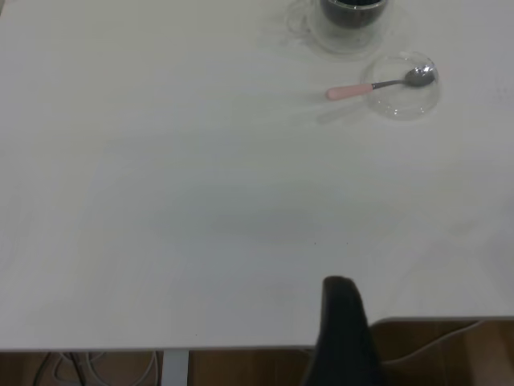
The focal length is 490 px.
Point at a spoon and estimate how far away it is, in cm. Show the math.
Position in the image: (420, 76)
Endpoints: (328, 99), (434, 73)
Apparent span = √((434 - 328)² + (99 - 73)²) = 109 px
Physical span ≈ 12.6 cm
Depth = focal length · physical span / apparent span = 490 · 12.6 / 109 = 56.6 cm
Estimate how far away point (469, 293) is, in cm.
47.2
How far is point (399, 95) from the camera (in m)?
0.56
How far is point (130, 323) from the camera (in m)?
0.46
